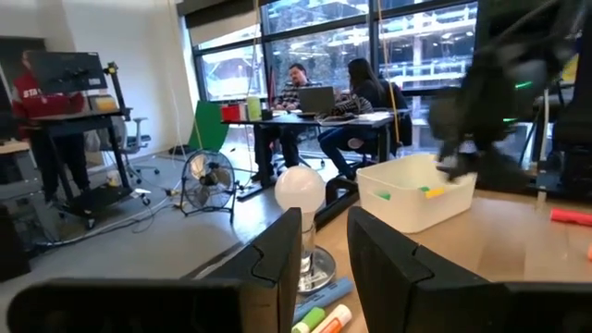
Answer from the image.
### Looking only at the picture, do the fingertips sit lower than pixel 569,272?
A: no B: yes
A: no

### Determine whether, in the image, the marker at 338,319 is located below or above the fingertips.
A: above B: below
B: below

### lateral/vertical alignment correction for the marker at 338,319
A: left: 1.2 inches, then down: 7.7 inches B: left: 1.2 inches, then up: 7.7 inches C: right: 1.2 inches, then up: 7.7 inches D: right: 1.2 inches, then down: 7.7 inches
D: right: 1.2 inches, then down: 7.7 inches

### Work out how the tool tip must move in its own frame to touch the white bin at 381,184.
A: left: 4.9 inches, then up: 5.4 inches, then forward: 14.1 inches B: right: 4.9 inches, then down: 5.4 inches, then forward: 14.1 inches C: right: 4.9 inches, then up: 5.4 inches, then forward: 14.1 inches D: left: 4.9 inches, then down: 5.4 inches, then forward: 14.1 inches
B: right: 4.9 inches, then down: 5.4 inches, then forward: 14.1 inches

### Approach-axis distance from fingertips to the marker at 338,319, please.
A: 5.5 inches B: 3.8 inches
A: 5.5 inches

